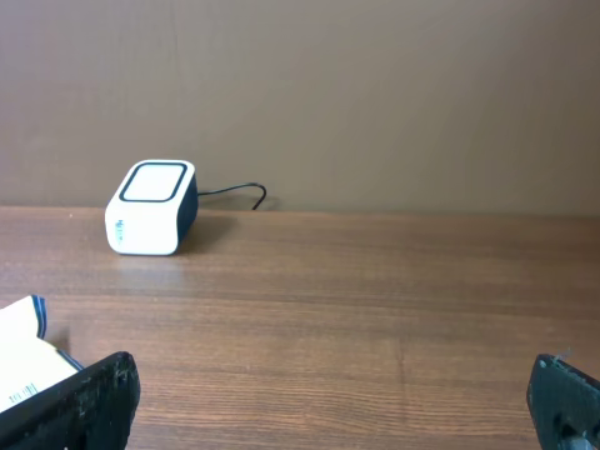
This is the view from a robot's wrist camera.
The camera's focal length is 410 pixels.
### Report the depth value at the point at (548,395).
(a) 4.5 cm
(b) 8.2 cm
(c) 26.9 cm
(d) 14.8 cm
b

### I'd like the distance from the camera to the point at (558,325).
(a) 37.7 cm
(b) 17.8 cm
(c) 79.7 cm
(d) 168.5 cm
a

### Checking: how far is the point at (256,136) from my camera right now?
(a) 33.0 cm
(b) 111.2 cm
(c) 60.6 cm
c

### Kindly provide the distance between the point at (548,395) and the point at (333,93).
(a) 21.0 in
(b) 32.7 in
a

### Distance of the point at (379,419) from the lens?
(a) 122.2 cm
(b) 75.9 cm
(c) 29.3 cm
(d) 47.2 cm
c

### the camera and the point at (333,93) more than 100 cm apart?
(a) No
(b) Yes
a

